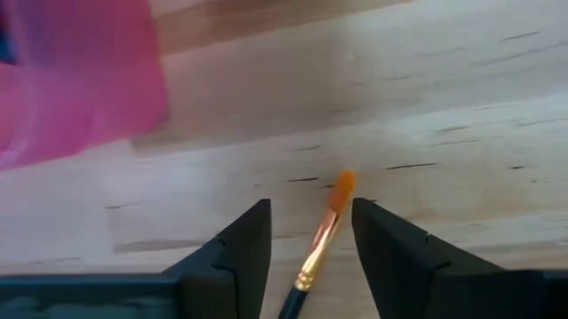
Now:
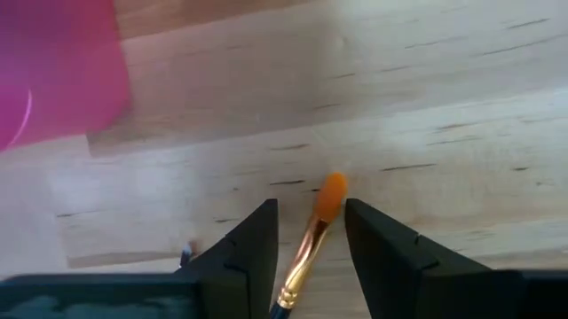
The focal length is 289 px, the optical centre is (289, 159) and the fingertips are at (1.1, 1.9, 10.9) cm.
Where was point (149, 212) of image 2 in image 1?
[183, 206]
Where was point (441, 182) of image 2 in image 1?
[442, 179]
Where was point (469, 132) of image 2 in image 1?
[468, 134]
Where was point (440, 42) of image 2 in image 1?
[442, 53]
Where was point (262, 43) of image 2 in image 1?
[280, 57]
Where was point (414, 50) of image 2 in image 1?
[418, 61]
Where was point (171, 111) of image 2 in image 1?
[202, 117]
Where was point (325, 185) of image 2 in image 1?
[337, 181]
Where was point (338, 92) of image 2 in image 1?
[349, 99]
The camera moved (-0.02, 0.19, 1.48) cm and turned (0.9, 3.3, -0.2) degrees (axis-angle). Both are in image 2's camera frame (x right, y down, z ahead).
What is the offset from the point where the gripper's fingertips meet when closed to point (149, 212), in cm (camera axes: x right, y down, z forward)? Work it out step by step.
Same point in image 1: (183, 206)
Lens distortion: small
With the camera's turn undone = (183, 206) rotated by (-0.9, -3.3, 0.2) degrees = (163, 211)
Parallax in x = 163 - 149 = 14 px
Pixels from centre = 163 - 289 = -126 px
Depth = (focal length * move right - pixels from centre * move ahead) / parallax = (289 * (-0.02) - (-126) * 1.48) / 14 = (-5.78 - (-186.48)) / 14 = 180.7 / 14 = 12.9 cm
Right of the camera = (x - centre x) * depth / focal length = (149 - 289) * 12.9 / 289 = -6.2 cm
Down from the camera = (y - centre y) * depth / focal length = (212 - 159) * 12.9 / 289 = 2.4 cm
Offset = (right, down, depth) - fingertips = (-6.2, 2.4, 12.9) - (1.1, 1.9, 10.9) = (-7.3, 0.5, 2.0) cm
Is that point where the fingertips would close? no
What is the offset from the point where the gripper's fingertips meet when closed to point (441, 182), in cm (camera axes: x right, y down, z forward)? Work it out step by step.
Same point in image 1: (442, 179)
Lens distortion: small
With the camera's turn undone = (442, 179) rotated by (-0.9, -3.3, 0.2) degrees = (421, 183)
Parallax in x = 421 - 441 = -20 px
Pixels from centre = 421 - 289 = 132 px
Depth = (focal length * move right - pixels from centre * move ahead) / parallax = (289 * (-0.02) - 132 * 1.48) / (-20) = (-5.78 - 195.36) / (-20) = -201.14 / (-20) = 10.1 cm
Right of the camera = (x - centre x) * depth / focal length = (441 - 289) * 10.1 / 289 = 5.3 cm
Down from the camera = (y - centre y) * depth / focal length = (182 - 159) * 10.1 / 289 = 0.8 cm
Offset = (right, down, depth) - fingertips = (5.3, 0.8, 10.1) - (1.1, 1.9, 10.9) = (4.2, -1.1, -0.8) cm
Is that point where the fingertips would close? maybe
